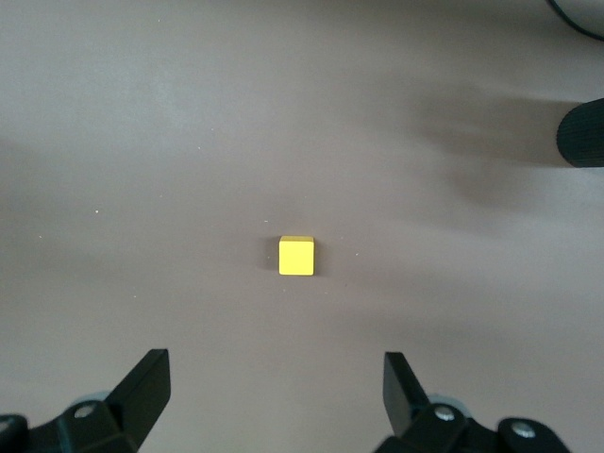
Turning the picture a quarter turn clockwise, is the block seen at <296, 249> then below or above the black cylinder seen at <579, 139>? -> above
Putting the block seen at <296, 249> and the black cylinder seen at <579, 139> in a lunchbox without changing their sideways order in the image, on which side does the black cylinder seen at <579, 139> end up: left or right? -> right
After applying np.flipud to the image, which would appear higher, the black cylinder seen at <579, 139> or the block seen at <296, 249>? -> the block
